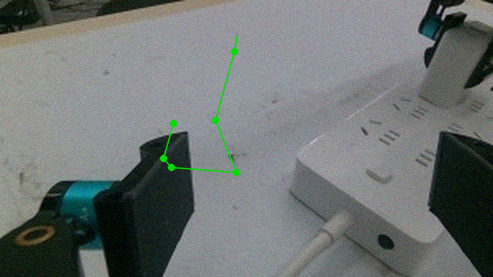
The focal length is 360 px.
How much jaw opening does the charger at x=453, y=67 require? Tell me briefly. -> Approximately 1.1 in.
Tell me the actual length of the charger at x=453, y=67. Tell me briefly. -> Looks like 2.4 in.
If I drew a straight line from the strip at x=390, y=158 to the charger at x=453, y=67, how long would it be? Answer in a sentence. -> I get 3.5 in.
